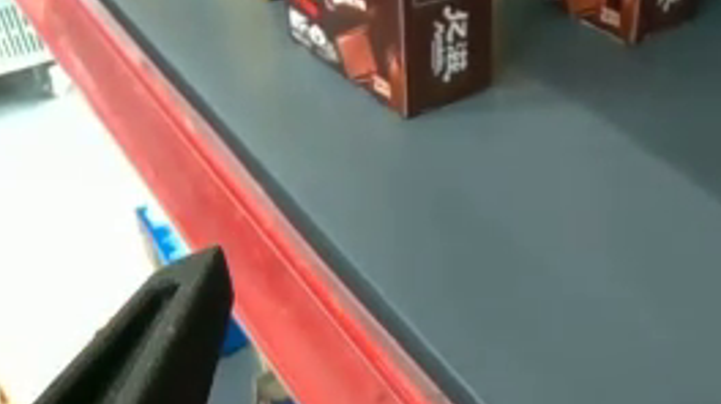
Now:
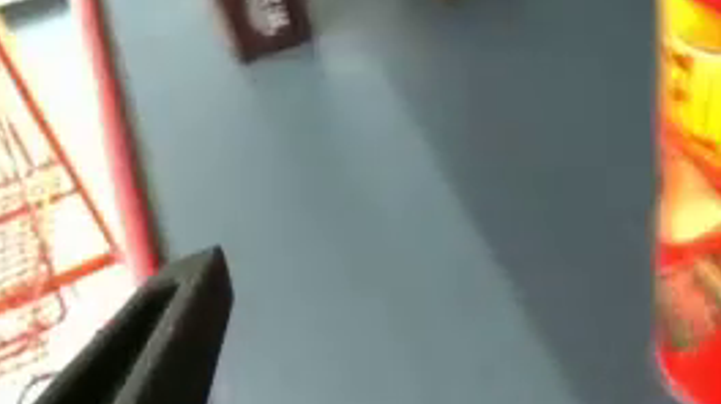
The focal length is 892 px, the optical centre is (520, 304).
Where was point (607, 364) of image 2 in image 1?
out of view
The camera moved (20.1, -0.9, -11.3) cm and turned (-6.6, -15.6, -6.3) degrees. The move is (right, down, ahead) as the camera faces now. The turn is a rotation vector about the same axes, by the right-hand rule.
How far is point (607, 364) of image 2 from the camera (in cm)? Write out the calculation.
Match in image 1: out of view, so can't triangulate
Depth ≈ 33.5 cm
